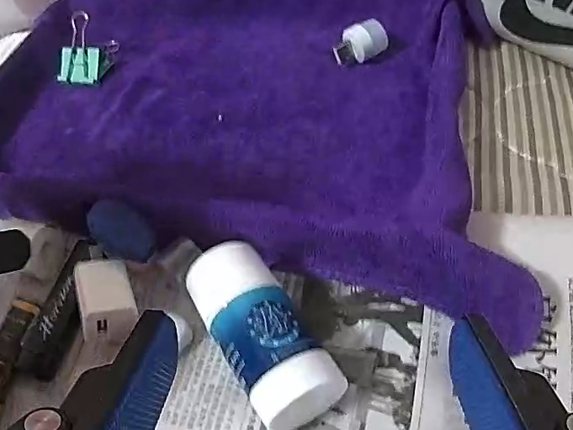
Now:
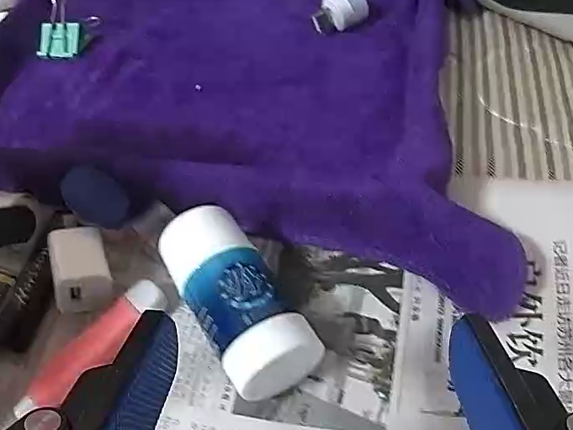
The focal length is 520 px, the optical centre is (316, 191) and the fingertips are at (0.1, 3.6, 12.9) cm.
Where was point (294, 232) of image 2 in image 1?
[316, 267]
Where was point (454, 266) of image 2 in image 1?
[473, 302]
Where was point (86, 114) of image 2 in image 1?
[107, 143]
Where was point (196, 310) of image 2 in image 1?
[223, 345]
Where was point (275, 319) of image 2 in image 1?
[301, 356]
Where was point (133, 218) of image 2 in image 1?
[159, 252]
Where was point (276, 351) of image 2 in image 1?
[302, 387]
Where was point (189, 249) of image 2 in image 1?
[216, 285]
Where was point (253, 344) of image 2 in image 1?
[280, 380]
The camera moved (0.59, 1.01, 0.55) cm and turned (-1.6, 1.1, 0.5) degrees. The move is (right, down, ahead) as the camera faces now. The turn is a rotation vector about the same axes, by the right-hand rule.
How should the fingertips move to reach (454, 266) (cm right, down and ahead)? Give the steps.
Match in image 1: (473, 302)
Lens distortion: too large to triangulate
Depth by eye ≈ 19.5 cm
Right of the camera ≈ 5.4 cm
Down from the camera ≈ 2.9 cm
Offset = (right, down, depth) - fingertips = (5.4, 2.9, 19.5) - (0.1, 3.6, 12.9) = (5.3, -0.7, 6.6) cm
Between the fingers? no
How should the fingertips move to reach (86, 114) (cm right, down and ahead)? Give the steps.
Match in image 1: (107, 143)
Lens distortion: too large to triangulate
Depth by eye ≈ 30.1 cm
Right of the camera ≈ -14.4 cm
Down from the camera ≈ -4.8 cm
Offset = (right, down, depth) - fingertips = (-14.4, -4.8, 30.1) - (0.1, 3.6, 12.9) = (-14.5, -8.4, 17.2) cm
Between the fingers? no
